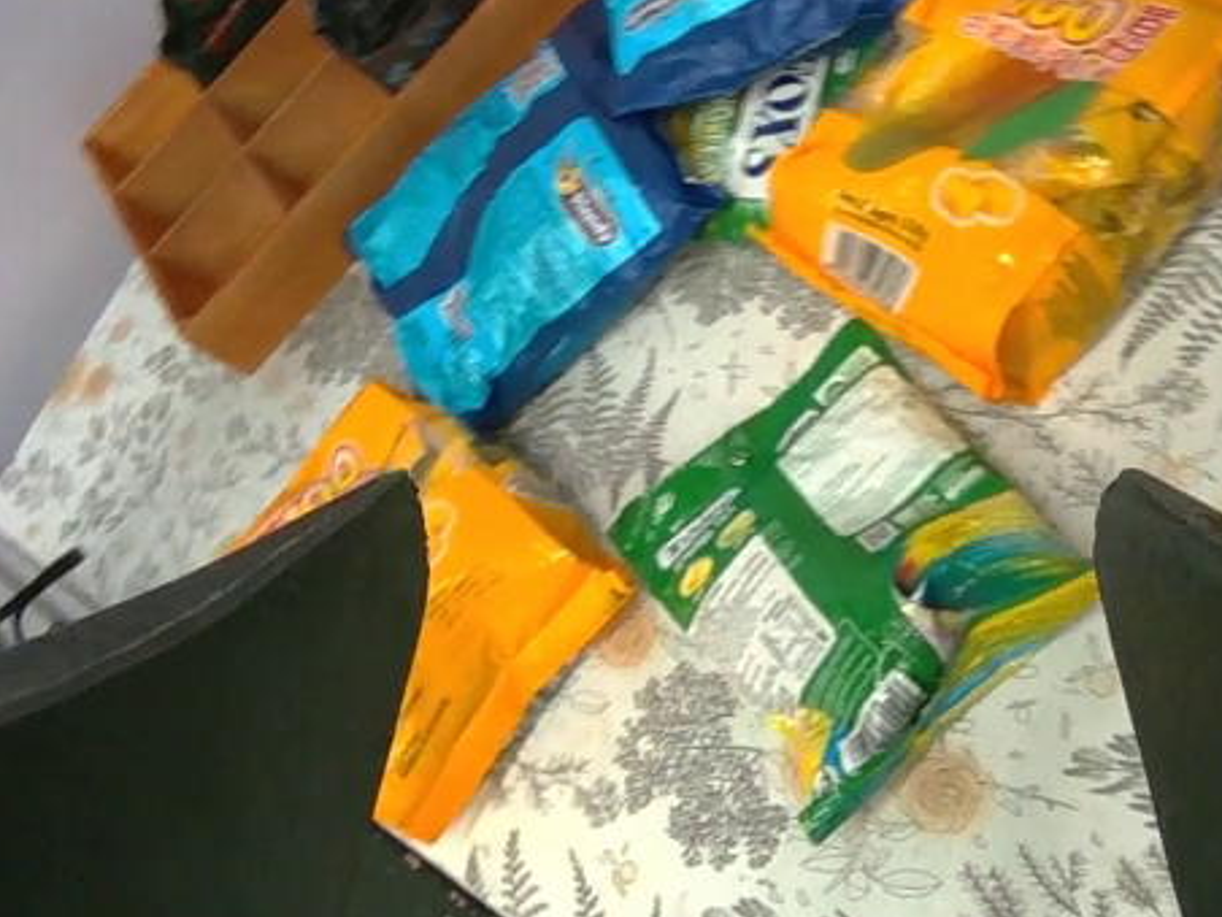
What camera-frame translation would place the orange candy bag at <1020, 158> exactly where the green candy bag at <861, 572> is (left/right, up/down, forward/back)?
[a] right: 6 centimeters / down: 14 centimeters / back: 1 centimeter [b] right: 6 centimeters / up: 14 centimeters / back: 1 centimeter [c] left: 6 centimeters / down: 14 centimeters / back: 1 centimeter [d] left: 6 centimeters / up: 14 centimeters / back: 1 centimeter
[c] left: 6 centimeters / down: 14 centimeters / back: 1 centimeter
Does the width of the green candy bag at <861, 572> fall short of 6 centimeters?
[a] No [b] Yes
[a] No
